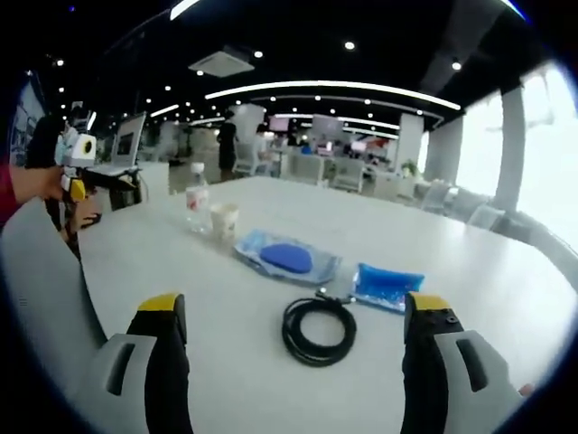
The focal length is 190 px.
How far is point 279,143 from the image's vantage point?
3745 mm

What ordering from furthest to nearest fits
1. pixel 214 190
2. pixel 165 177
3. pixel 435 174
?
pixel 435 174 > pixel 165 177 > pixel 214 190

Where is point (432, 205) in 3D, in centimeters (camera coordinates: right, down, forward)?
(183.7, -10.0, 205.6)

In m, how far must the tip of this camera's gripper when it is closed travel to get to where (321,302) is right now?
0.165

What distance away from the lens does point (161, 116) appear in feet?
12.908

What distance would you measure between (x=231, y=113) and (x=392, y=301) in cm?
401.5

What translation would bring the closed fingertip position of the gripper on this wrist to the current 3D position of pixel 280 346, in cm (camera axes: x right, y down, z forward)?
(-2.7, 11.3, 7.2)

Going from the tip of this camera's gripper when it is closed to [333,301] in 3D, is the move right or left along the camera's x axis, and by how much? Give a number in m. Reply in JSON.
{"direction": "right", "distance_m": 0.051}

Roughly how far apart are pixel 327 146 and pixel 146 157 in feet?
14.392

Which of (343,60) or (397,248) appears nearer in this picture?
(397,248)

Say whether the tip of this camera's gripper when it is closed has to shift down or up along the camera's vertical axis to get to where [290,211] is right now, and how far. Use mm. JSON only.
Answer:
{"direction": "up", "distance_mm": 63}

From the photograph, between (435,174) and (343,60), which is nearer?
(343,60)

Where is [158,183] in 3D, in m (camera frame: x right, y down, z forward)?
(-1.504, -0.337, 1.744)

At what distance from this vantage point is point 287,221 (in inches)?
23.73

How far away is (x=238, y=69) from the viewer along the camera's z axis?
2.823m

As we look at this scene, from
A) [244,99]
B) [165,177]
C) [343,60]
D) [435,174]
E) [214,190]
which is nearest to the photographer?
[214,190]

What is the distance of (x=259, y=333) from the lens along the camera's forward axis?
0.711 ft

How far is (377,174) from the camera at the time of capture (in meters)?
2.814

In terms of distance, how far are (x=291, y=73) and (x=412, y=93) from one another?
8.876ft

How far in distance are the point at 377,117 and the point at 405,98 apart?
4.244 ft

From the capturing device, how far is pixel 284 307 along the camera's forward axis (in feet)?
0.880

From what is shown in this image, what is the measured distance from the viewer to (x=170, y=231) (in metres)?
0.443

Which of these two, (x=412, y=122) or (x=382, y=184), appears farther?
(x=412, y=122)

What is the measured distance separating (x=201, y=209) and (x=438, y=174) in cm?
557.5

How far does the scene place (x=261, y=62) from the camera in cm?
291.4

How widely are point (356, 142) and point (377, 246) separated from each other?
17.520 ft

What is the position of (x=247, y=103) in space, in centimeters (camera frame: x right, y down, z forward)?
(-137.1, -325.9, 492.7)
